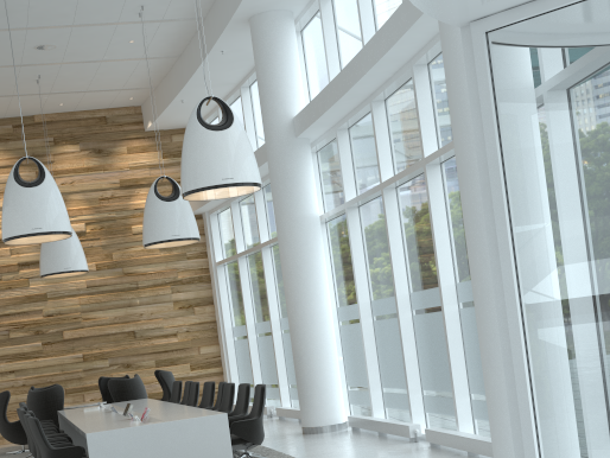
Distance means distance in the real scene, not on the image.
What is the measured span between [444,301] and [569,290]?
18.6ft

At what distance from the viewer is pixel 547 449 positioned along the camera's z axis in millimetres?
6029

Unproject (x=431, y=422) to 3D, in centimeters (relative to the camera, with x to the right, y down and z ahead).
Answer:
(156, 238, 1285)

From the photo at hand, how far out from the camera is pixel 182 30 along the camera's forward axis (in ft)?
58.5

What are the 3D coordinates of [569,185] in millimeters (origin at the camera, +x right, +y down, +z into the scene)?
(1451, -228, 5974)

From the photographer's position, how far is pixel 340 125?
1475 centimetres

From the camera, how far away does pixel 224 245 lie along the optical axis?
22106 mm

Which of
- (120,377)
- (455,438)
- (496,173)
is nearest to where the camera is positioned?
(496,173)

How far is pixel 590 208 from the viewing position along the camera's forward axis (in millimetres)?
5897

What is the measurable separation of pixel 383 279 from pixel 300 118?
2719mm

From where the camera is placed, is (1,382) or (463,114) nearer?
(463,114)

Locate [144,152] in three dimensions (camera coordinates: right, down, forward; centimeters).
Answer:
(-341, -161, 2250)

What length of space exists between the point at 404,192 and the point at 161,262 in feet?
33.4

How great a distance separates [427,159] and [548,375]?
586 cm

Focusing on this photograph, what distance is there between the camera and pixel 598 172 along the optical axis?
5870 mm

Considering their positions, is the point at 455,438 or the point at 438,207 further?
the point at 438,207

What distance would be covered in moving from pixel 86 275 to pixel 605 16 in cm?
1729

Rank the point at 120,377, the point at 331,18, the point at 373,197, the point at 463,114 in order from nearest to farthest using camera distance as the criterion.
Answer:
the point at 463,114, the point at 373,197, the point at 331,18, the point at 120,377

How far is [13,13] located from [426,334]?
25.9ft

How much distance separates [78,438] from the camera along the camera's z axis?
16780 mm

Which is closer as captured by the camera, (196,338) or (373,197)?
(373,197)

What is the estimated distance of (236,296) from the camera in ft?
71.1

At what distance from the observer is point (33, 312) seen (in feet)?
70.6
